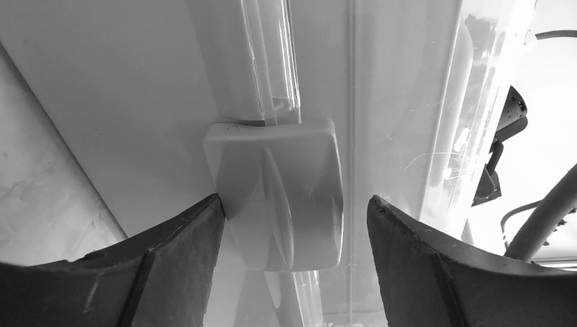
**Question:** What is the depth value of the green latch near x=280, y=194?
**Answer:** 131 mm

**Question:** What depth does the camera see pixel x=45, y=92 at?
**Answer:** 129 mm

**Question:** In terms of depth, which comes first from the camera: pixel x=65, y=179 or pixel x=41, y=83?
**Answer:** Pixel x=41, y=83

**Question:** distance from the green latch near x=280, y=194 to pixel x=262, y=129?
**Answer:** 31 mm

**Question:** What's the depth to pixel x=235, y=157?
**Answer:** 121 mm

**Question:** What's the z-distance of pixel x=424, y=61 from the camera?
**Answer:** 119 mm

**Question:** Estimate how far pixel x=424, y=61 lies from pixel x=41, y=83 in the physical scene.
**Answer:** 164 mm

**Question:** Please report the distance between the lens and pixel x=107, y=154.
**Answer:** 146 mm

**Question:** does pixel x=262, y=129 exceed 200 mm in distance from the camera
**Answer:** No

